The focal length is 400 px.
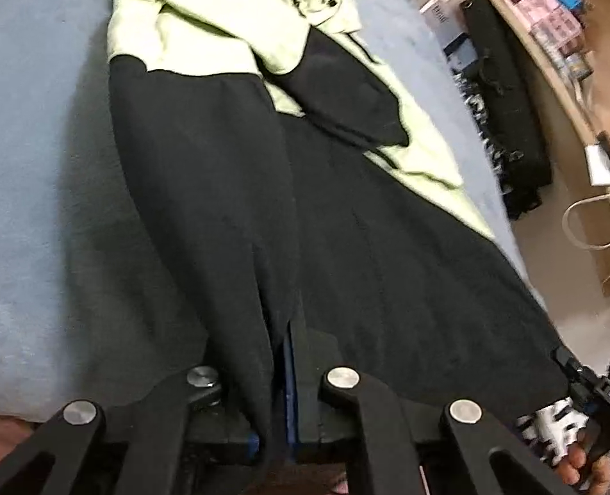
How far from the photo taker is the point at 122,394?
0.183 meters

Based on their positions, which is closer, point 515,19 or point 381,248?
point 381,248

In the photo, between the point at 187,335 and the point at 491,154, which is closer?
the point at 187,335

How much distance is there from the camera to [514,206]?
122.6cm

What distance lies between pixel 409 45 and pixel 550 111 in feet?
2.244

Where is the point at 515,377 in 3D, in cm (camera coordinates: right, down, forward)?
(22.1, 14.0, 35.5)

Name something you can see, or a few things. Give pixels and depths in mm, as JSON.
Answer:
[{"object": "hoodie", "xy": [330, 228], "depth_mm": 334}]

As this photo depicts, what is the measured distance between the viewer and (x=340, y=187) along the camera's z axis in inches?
14.66

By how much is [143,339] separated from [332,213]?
199mm

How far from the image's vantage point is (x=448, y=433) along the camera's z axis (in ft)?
0.224

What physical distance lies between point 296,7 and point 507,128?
0.903 meters

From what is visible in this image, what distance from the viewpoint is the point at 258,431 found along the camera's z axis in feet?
0.249

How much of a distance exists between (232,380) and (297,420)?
19mm

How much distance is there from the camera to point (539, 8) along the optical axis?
1.078 meters

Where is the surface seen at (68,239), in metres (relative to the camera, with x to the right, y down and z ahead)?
(-0.129, -0.002, 0.188)

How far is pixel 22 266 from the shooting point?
16.5cm

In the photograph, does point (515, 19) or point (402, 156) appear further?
point (515, 19)

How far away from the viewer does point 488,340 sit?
382 millimetres
